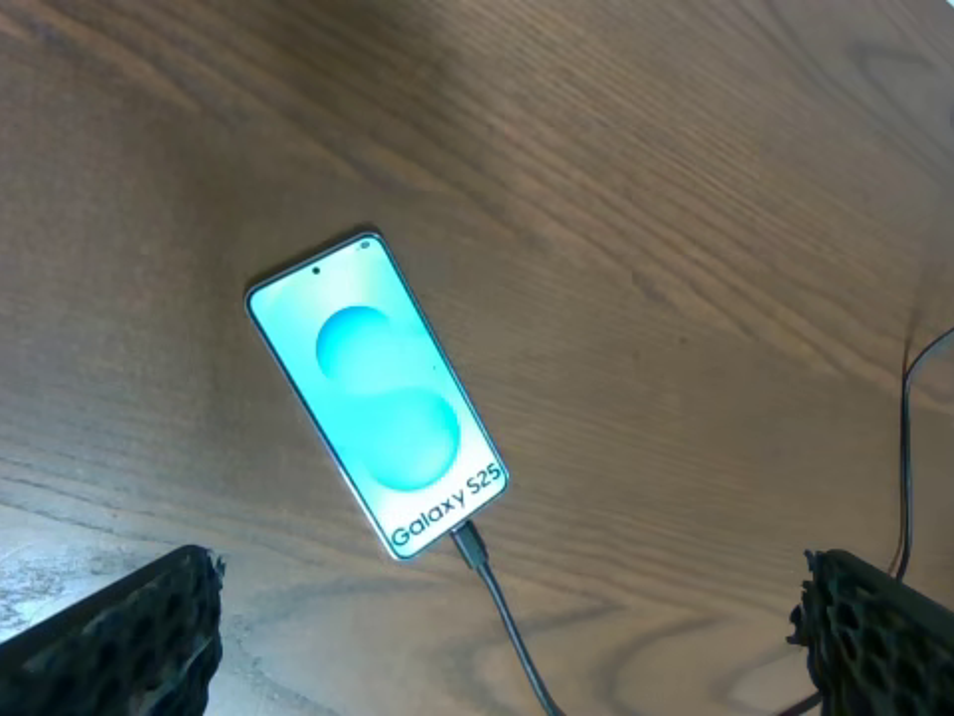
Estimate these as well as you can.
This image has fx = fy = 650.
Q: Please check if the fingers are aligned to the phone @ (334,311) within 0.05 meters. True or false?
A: false
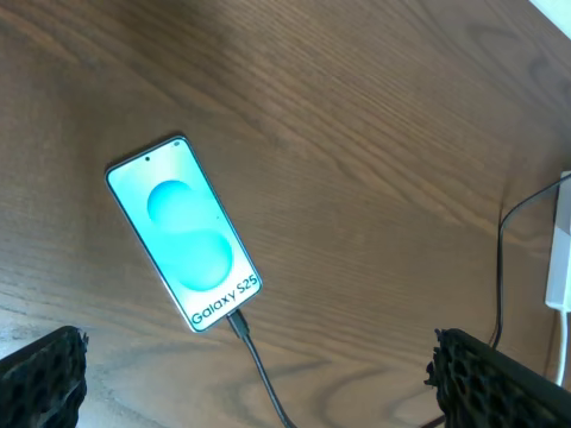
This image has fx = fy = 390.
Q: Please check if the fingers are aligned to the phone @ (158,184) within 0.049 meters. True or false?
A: false
